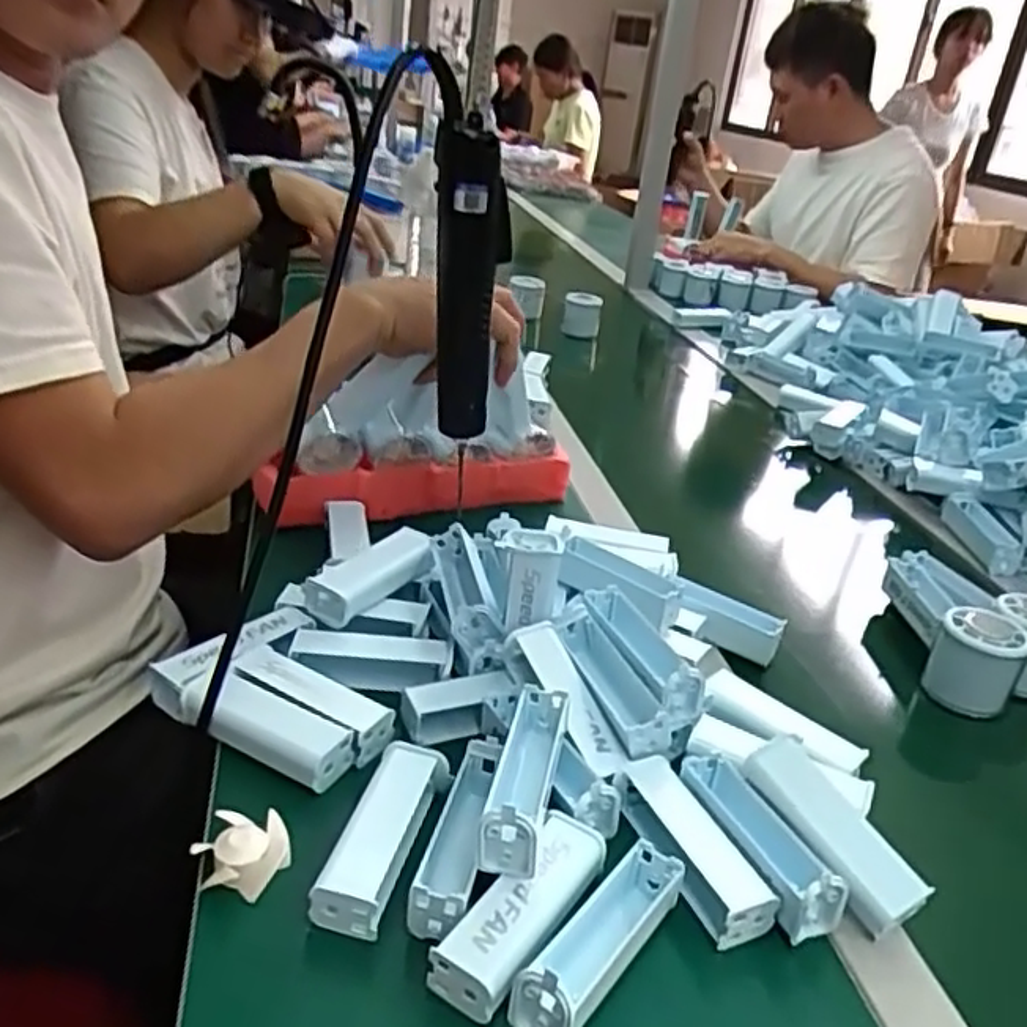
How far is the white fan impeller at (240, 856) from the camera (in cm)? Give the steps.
Opposite edges: (190, 852), (291, 852)
True span parallel to the image plane ≈ 4.9 cm
Span in the image = 291 - 190 = 101 px
Focal length ≈ 890 px
Distance = focal length · true span / span in the image = 890 · 4.9 / 101 = 43.2 cm
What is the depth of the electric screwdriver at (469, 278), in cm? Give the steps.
Opposite edges: (473, 121), (473, 437)
True span parallel to the image plane ≈ 19.9 cm
Span in the image = 437 - 121 = 316 px
Distance = focal length · true span / span in the image = 890 · 19.9 / 316 = 56.0 cm
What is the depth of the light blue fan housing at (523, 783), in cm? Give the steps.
Opposite edges: (541, 689), (501, 875)
True span parallel to the image plane ≈ 9.7 cm
Span in the image = √((541 - 501)² + (875 - 689)²) = 190 px
Distance = focal length · true span / span in the image = 890 · 9.7 / 190 = 45.4 cm
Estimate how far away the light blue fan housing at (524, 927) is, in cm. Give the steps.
Opposite edges: (581, 822), (448, 1003)
True span parallel to the image plane ≈ 10.4 cm
Span in the image = √((581 - 448)² + (1003 - 822)²) = 225 px
Distance = focal length · true span / span in the image = 890 · 10.4 / 225 = 41.1 cm
